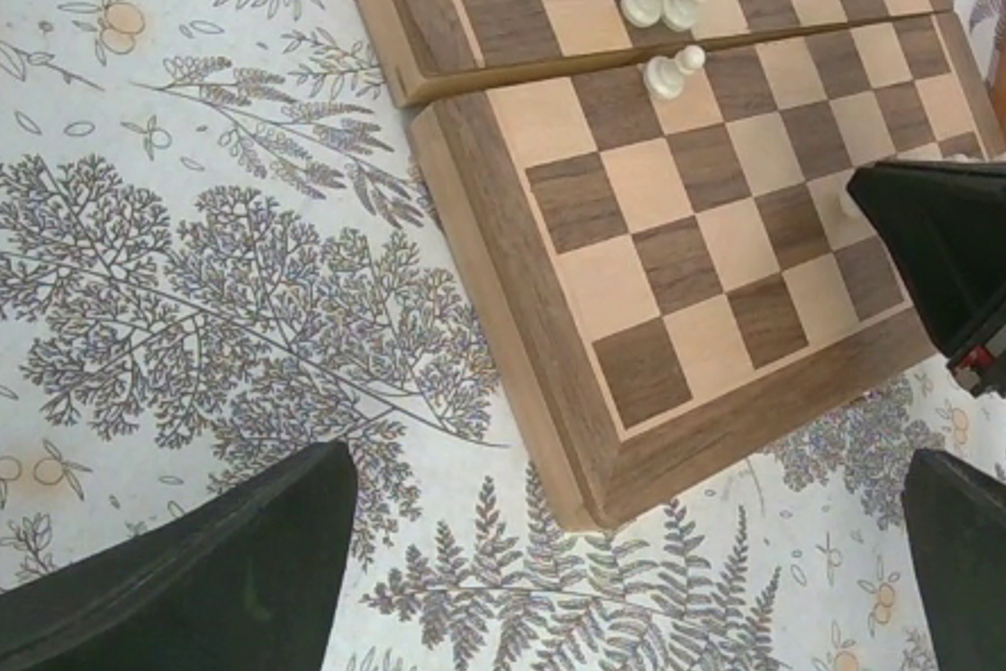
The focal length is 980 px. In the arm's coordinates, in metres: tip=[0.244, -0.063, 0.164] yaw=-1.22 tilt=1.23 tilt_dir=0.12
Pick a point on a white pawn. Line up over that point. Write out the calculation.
White pawn: pixel (667, 71)
Where the gripper would land: (334, 546)
Offset right in the image ≈ 0.093 m
Offset up in the image ≈ 0.169 m
Image right, in the arm's axes = (cos(yaw), sin(yaw)) = (cos(-1.22), sin(-1.22)) = (0.344, -0.939)
Image up, in the arm's axes = (-sin(yaw), cos(yaw)) = (0.939, 0.344)
Move = offset right · image right + offset up · image up = 0.093 · (0.344, -0.939) + 0.169 · (0.939, 0.344) = (0.191, -0.029) m
Goal = tip + move = (0.244, -0.063) + (0.191, -0.029) = (0.435, -0.092) m
Distance to move = √(0.191² + (-0.029)²) = 0.193 m
Lined up to begin with (within 0.02 m)? 0.193 ≥ 0.02, so no
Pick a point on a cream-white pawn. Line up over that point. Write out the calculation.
Cream-white pawn: pixel (687, 3)
Where the gripper would land: (334, 546)
Offset right in the image ≈ 0.097 m
Offset up in the image ≈ 0.196 m
Image right, in the arm's axes = (cos(yaw), sin(yaw)) = (cos(-1.22), sin(-1.22)) = (0.344, -0.939)
Image up, in the arm's axes = (-sin(yaw), cos(yaw)) = (0.939, 0.344)
Move = offset right · image right + offset up · image up = 0.097 · (0.344, -0.939) + 0.196 · (0.939, 0.344) = (0.217, -0.024) m
Goal = tip + move = (0.244, -0.063) + (0.217, -0.024) = (0.461, -0.087) m
Distance to move = √(0.217² + (-0.024)²) = 0.218 m
Lined up to begin with (within 0.02 m)? 0.218 ≥ 0.02, so no
